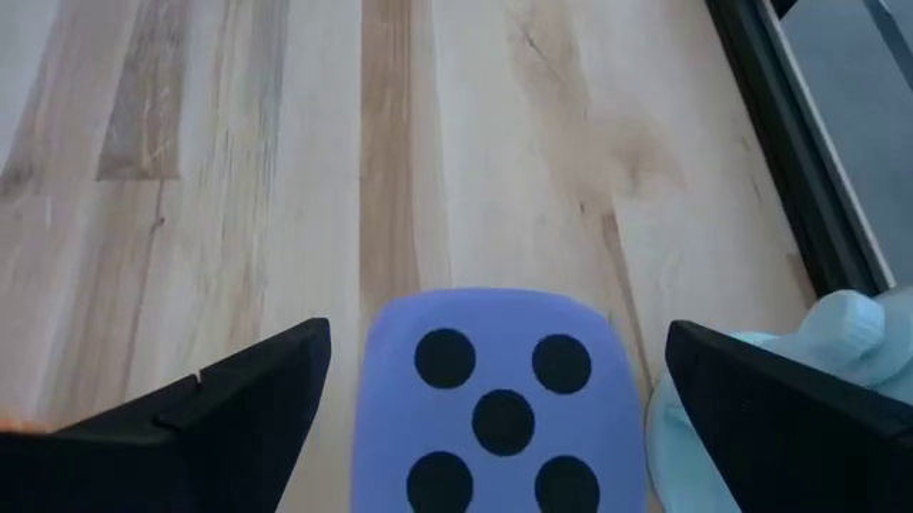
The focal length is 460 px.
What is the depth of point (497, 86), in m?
0.269
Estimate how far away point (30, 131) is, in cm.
23.9
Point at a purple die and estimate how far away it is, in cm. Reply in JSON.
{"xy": [500, 429], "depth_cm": 12.3}
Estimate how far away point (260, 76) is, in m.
0.262
